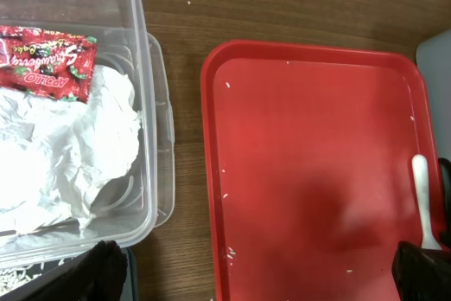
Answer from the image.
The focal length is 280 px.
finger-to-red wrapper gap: 24.5 centimetres
